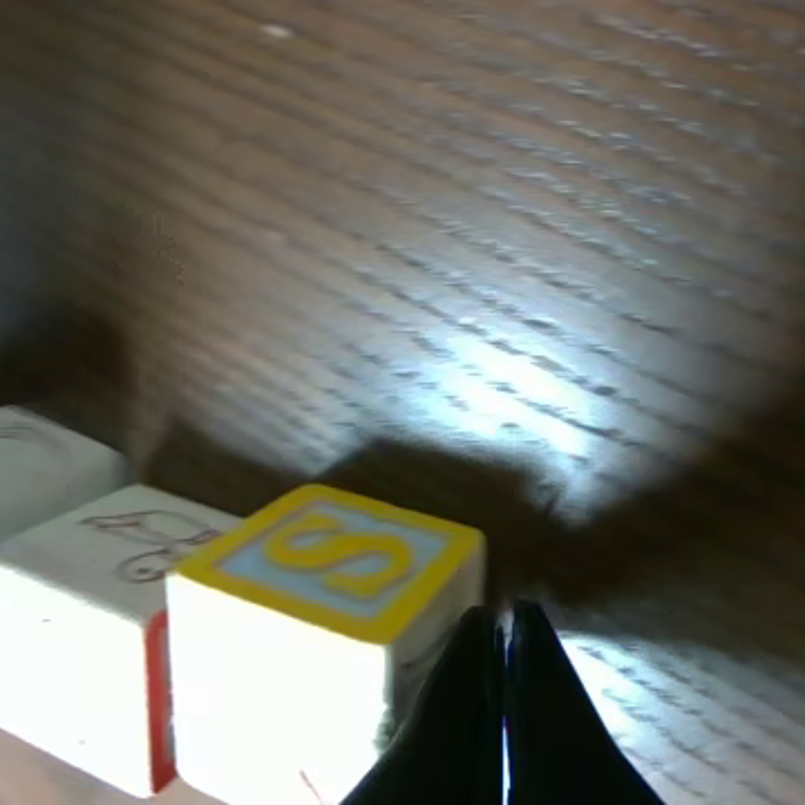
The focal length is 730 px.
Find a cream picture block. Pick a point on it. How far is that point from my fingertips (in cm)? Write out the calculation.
Where the fingertips would meet: pixel (488, 666), depth ≈ 9.5 cm
Cream picture block: pixel (72, 618), depth ≈ 9.3 cm
Forward = object depth − fingertip depth = 9.3 − 9.5 = -0.2 cm
Right of the fingertips ≈ -5.4 cm
Down from the fingertips ≈ -0.7 cm
Total distance = √(forward² + right² + down²) = √((-0.2)² + (-5.4)² + (-0.7)²) = 5.4 cm
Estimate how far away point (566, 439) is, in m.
0.094
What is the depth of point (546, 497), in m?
0.097
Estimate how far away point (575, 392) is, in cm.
9.2
